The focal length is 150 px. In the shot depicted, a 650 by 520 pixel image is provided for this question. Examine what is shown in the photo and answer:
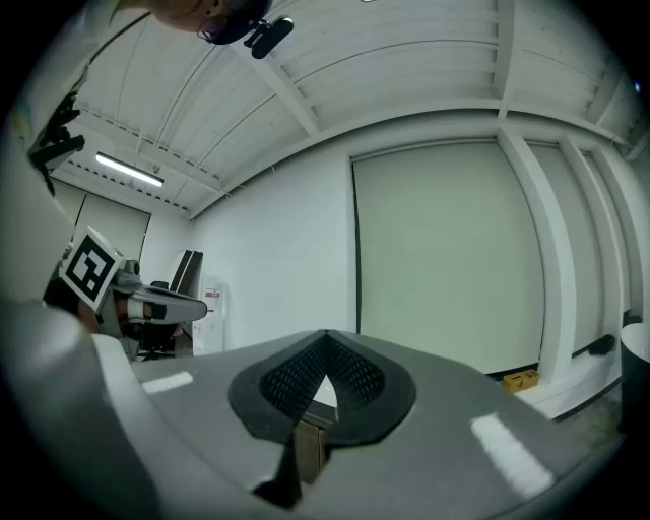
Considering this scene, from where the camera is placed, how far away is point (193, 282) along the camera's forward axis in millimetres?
2028

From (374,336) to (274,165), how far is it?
2.20 m

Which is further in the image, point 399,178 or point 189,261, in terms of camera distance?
point 189,261

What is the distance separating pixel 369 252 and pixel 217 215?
253.2 cm

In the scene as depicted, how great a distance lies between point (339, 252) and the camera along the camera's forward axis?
1.11 meters

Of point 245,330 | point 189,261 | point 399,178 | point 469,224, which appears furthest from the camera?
point 189,261

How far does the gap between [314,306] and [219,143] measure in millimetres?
2152

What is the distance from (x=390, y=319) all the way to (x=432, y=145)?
1.55m

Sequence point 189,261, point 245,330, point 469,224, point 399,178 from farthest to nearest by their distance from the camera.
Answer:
point 189,261, point 245,330, point 399,178, point 469,224

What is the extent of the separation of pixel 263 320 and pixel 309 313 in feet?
1.72

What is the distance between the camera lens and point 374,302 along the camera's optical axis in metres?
1.10

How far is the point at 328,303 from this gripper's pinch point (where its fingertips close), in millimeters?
1003

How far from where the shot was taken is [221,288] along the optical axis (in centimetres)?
163.6

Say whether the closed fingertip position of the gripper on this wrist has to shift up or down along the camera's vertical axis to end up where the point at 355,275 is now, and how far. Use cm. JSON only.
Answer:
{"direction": "down", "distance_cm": 10.5}

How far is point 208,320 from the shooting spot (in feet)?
4.55

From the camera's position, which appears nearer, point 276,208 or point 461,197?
point 461,197

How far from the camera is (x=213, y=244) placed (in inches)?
81.70

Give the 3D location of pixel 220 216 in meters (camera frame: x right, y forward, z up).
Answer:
(-1.775, 2.154, 0.642)

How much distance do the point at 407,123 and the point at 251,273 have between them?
2.12 metres

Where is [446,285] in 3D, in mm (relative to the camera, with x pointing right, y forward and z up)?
(804, 888, -206)

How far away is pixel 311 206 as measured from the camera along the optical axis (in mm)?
1323

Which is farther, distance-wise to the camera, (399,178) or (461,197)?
(399,178)

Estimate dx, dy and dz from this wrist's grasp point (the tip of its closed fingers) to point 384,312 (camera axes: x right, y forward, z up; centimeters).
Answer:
(41.6, 95.0, -36.5)

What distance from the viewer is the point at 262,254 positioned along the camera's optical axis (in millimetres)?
1476

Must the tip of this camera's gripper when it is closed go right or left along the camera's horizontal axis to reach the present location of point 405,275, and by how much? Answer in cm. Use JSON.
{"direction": "right", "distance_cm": 56.1}

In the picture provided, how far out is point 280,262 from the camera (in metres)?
1.34

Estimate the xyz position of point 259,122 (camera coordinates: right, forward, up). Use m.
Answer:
(-0.725, 1.201, 1.390)
